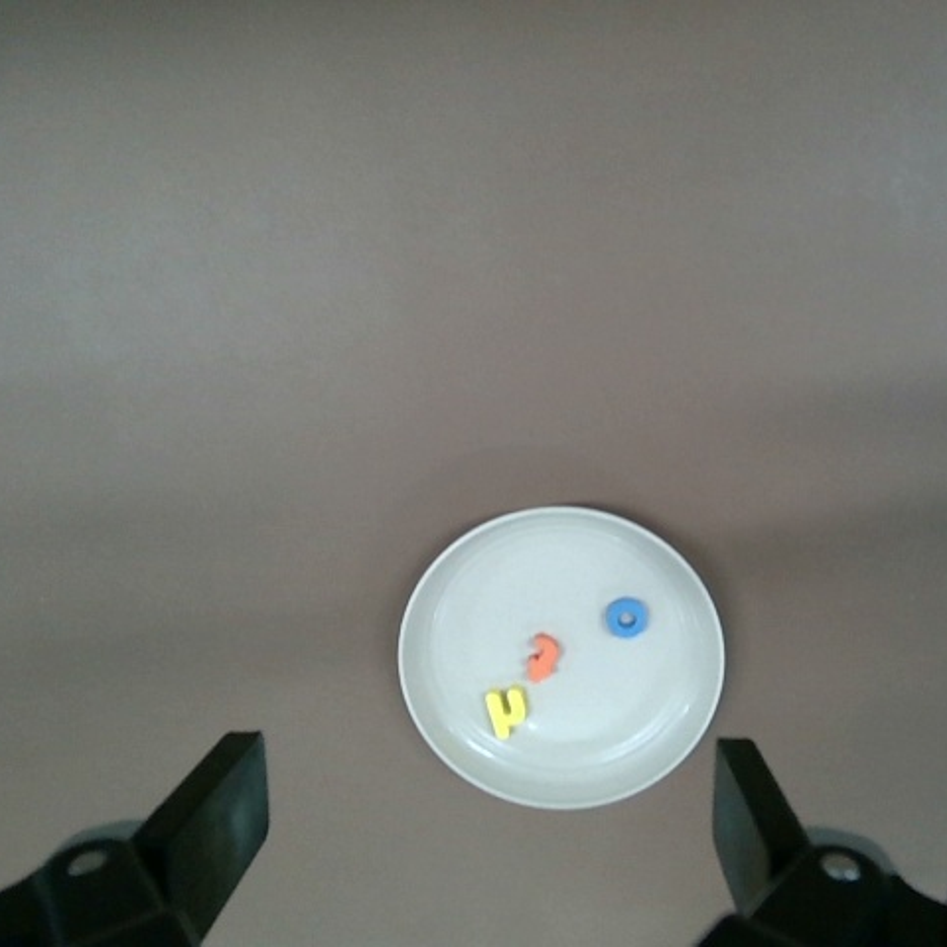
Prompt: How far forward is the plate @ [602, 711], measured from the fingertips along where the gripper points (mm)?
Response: Approx. 313 millimeters.

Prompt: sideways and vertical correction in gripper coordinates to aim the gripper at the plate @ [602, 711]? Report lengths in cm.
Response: Right 4.9 centimeters / down 12.8 centimeters.

